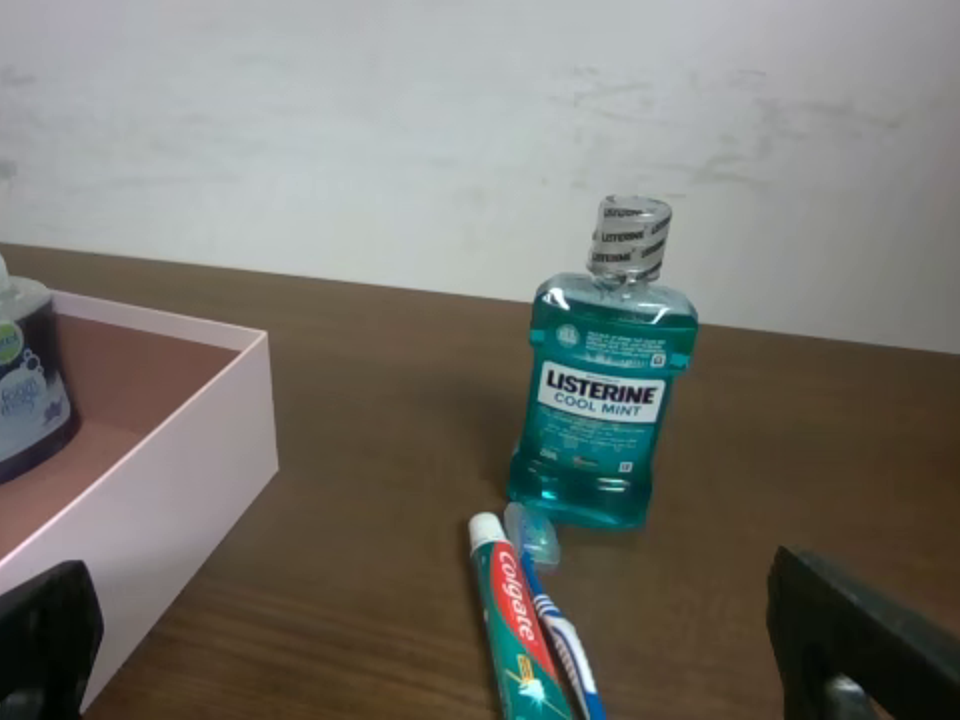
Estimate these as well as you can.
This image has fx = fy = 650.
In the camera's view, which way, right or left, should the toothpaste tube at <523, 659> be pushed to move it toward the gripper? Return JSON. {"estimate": "left"}
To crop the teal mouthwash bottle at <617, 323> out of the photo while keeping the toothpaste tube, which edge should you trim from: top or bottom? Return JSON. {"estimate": "top"}
